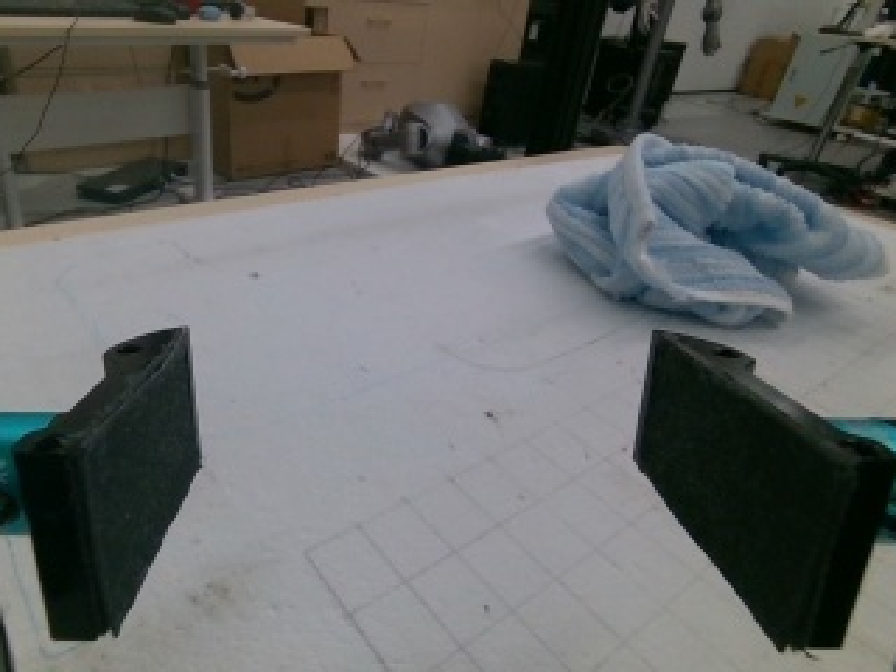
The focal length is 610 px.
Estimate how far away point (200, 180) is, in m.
1.98
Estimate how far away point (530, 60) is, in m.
3.07
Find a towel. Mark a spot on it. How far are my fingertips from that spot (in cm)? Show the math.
Where the fingertips would meet: pixel (410, 376), depth ≈ 11.4 cm
Towel: pixel (690, 231), depth ≈ 33.8 cm
Ahead = object depth - fingertip depth = 33.8 - 11.4 = 22.4 cm
Right of the fingertips ≈ 17.6 cm
Down from the fingertips ≈ -6.6 cm
Straight-line distance = √(ahead² + right² + down²) = √(22.4² + 17.6² + (-6.6)²) = 29.2 cm
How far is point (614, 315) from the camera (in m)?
0.33
